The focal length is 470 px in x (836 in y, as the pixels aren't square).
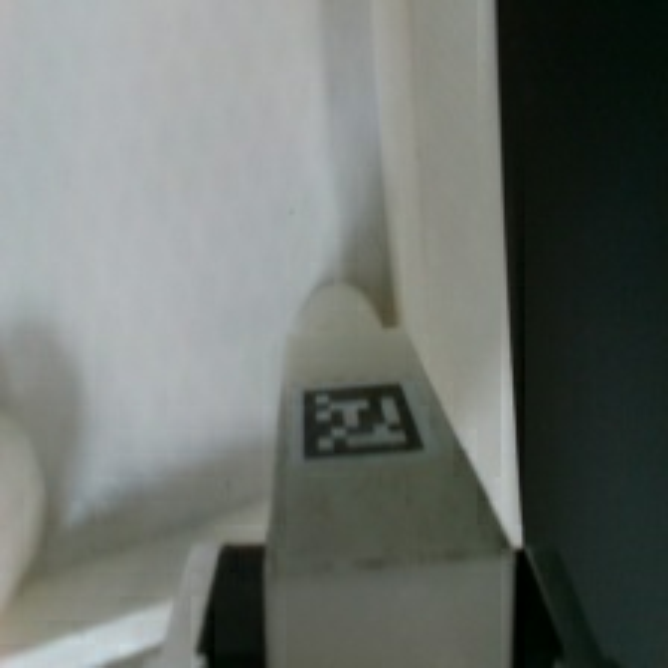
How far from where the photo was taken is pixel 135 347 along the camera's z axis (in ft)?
0.479

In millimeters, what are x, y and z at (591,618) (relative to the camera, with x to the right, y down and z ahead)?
(90, 58, 168)

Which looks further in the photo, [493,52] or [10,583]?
[10,583]

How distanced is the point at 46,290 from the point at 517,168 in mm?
145

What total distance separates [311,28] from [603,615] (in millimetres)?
150

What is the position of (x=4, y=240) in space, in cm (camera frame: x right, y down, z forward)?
(-9.9, -1.5, 14.0)

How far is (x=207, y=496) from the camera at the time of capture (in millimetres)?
153

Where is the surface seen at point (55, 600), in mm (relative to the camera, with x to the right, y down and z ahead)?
(-90, 48, 149)

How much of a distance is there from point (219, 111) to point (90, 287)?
1.95 inches

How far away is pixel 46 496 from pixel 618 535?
192 mm

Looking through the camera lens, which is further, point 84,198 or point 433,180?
point 84,198

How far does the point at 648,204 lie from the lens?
148 millimetres

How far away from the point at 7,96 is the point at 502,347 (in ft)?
0.473

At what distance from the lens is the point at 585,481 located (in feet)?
0.527

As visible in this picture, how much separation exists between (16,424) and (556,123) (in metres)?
0.175

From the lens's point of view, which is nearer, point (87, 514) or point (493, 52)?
point (493, 52)

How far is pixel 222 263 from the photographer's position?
14.3cm

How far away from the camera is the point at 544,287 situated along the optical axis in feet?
0.494

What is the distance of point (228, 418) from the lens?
0.150 metres

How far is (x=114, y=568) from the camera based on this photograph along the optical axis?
0.153 m

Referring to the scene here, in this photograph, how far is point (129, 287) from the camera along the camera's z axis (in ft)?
0.470
